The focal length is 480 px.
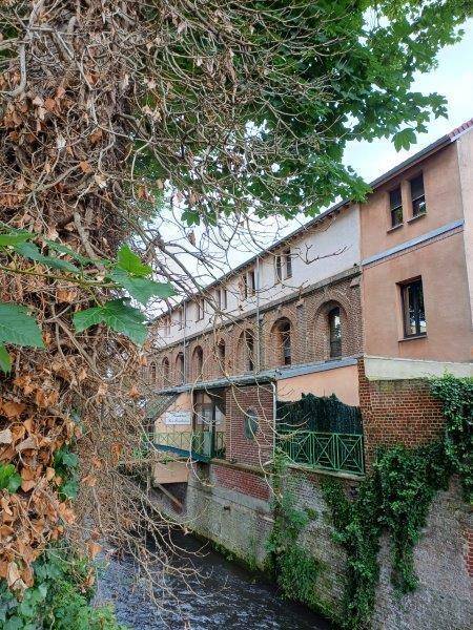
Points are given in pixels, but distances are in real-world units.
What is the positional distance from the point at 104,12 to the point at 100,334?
2061 millimetres

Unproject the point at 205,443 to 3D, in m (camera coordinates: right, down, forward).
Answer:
(-1.10, 4.58, 17.09)

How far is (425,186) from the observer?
526 inches

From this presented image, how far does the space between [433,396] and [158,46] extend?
6923 millimetres

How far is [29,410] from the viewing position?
239 centimetres

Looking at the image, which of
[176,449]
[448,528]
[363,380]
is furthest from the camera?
[176,449]

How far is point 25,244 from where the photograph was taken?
1.31m

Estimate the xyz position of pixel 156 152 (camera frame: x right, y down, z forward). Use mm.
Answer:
(-530, -1071, 3170)

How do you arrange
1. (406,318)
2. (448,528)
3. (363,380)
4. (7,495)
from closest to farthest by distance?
(7,495) → (448,528) → (363,380) → (406,318)

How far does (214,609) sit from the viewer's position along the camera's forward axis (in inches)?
416

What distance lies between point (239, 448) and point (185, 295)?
11.9m

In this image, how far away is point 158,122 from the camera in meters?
3.58

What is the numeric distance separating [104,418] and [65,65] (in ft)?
7.43

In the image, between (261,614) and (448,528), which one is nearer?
(448,528)

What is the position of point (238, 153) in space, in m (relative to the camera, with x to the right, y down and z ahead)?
(0.01, -1.30, 3.89)

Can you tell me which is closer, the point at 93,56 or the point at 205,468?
the point at 93,56

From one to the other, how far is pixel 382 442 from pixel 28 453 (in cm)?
766

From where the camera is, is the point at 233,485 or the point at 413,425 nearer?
the point at 413,425

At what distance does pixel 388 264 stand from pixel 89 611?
1271 cm

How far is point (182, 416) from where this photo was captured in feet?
45.4

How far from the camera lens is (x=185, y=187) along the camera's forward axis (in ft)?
11.4

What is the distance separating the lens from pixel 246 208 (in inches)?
148

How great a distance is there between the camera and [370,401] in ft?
30.0
